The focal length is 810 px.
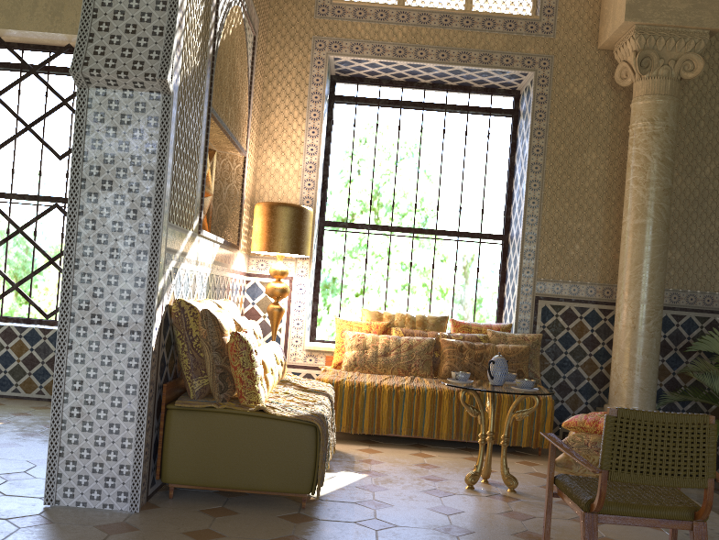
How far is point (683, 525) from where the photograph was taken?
4682 millimetres

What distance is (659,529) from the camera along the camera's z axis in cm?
665

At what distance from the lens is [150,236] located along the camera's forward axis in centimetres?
597

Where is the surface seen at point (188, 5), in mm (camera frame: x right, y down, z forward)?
(-1344, -2074, 6440)

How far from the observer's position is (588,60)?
1111cm

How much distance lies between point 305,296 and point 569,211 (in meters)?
3.76

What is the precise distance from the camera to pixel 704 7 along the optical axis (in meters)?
10.0

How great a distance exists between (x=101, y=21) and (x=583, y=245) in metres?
7.18

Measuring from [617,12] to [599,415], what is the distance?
5.10m

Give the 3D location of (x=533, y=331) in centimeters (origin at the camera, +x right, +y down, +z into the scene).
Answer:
(236, 83, 1097)

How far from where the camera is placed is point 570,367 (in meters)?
11.0

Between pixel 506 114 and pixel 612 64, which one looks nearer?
pixel 612 64

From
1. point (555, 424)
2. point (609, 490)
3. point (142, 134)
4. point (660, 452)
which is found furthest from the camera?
point (555, 424)

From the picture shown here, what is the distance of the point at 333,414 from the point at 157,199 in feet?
9.96

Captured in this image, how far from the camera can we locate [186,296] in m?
7.19

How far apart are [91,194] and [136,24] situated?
129 cm

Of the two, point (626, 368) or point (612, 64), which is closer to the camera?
point (626, 368)

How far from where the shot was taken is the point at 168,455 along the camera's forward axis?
6.31m

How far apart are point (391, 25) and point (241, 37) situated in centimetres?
284

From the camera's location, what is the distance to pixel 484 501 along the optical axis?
23.4 ft

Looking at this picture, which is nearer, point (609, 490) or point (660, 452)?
point (660, 452)

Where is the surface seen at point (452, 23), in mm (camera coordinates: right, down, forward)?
(1267, -3339, 11121)

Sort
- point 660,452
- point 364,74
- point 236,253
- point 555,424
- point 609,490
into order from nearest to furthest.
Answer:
point 660,452
point 609,490
point 236,253
point 555,424
point 364,74
